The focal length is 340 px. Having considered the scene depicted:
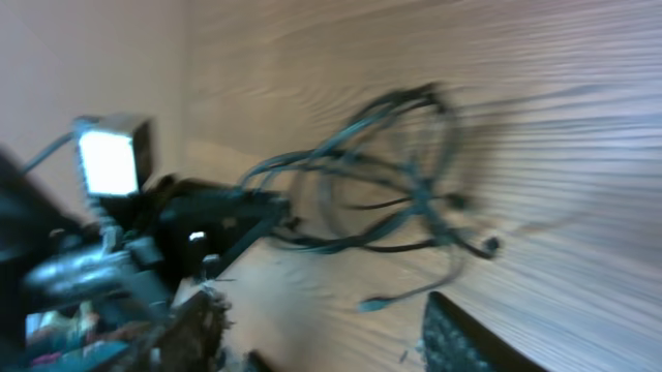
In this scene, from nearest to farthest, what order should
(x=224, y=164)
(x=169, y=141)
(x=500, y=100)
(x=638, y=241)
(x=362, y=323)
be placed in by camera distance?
(x=638, y=241) → (x=500, y=100) → (x=362, y=323) → (x=224, y=164) → (x=169, y=141)

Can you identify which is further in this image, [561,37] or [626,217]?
[561,37]

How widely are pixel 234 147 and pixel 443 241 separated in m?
0.474

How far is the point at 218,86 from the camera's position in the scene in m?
0.728

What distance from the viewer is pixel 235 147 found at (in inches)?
26.63

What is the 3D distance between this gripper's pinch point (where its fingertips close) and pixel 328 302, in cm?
40.7

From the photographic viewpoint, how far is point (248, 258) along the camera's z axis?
0.648m

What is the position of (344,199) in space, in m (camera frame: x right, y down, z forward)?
(0.022, 0.021, 0.451)

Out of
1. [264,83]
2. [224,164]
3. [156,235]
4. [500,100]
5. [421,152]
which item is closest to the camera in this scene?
[156,235]

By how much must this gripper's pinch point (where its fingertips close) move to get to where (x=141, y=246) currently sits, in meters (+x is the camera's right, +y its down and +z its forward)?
(-0.115, 0.003, 0.110)

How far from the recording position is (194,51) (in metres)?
0.822

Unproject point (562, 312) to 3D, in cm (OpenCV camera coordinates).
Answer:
(19.0, 10.4, 27.0)

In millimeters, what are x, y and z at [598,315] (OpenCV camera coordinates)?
(205, 100, 253)

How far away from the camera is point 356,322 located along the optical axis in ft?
1.442

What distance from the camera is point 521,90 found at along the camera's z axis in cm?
28.8

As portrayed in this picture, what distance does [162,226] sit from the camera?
0.219 metres

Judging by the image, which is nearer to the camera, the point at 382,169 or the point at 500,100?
the point at 500,100

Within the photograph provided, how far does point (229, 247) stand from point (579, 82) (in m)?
0.296

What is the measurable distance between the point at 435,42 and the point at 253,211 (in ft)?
0.844

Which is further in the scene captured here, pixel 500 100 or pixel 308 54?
pixel 308 54

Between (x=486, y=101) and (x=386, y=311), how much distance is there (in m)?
0.260

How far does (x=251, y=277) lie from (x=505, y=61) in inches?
21.26

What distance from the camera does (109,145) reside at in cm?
19.4

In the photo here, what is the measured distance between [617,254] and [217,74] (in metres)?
0.726

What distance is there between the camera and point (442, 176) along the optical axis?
346 millimetres

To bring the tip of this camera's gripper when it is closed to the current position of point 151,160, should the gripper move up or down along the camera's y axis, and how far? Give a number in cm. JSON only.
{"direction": "up", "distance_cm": 5.1}

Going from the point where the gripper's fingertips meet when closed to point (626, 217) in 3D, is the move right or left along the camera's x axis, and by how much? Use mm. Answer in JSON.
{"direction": "right", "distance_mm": 215}
